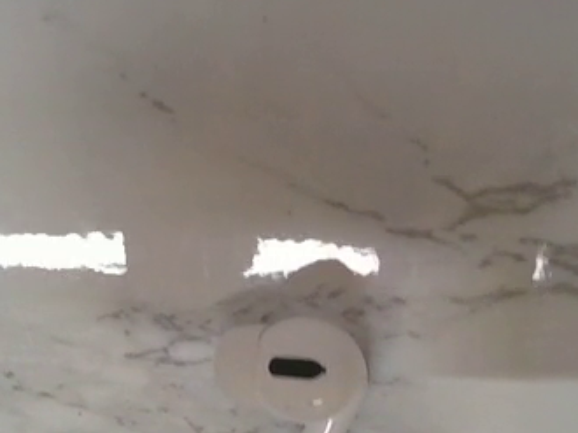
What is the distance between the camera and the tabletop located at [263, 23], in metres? Looks like 0.087 metres.
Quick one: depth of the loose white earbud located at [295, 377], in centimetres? Roughly 10.7 centimetres from the viewpoint.
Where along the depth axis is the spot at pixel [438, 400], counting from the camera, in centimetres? The camera is 11.0 centimetres from the spot at pixel [438, 400].
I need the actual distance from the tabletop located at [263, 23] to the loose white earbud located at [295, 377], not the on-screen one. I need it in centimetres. Just about 5.3 centimetres.
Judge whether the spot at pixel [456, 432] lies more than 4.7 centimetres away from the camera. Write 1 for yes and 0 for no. 1
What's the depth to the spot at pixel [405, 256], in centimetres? The spot at pixel [405, 256] sits about 9.9 centimetres away.
